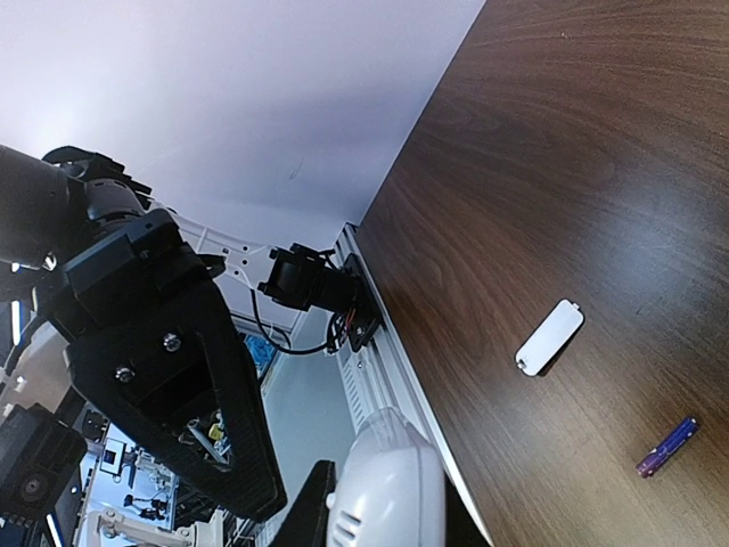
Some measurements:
the table located at <592, 171> distance from viewpoint (m)	0.27
point <639, 211> distance from viewpoint (m)	0.23
point <304, 532> range from camera (m)	0.06
deeper object, point <342, 450> vs point <603, 491>	point <342, 450>
point <133, 430> distance to camera (m)	0.10
point <590, 291> depth (m)	0.25
